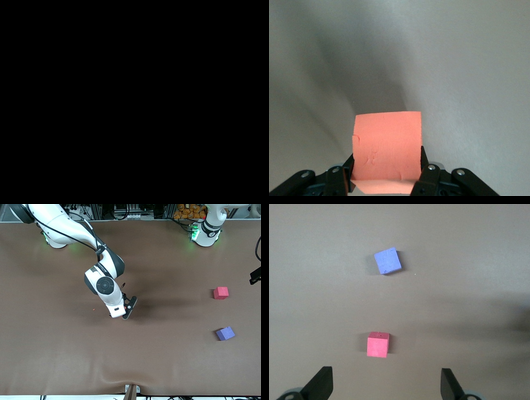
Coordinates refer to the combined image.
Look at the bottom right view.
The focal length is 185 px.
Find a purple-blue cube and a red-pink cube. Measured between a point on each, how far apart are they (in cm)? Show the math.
Purple-blue cube: at (387, 261), depth ≈ 50.6 cm
Red-pink cube: at (378, 345), depth ≈ 54.6 cm
Difference in the image plane ≈ 24.1 cm
Depth difference = 54.6 - 50.6 = 4.0 cm
Straight-line distance = sqrt(difference in the image plane^2 + depth difference^2) = sqrt(24.1^2 + 4.0^2) = 24.4 cm
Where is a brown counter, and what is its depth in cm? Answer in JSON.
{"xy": [482, 264], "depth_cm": 55.8}
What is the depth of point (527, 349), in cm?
60.0
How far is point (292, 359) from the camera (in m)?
0.624
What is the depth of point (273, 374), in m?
0.635
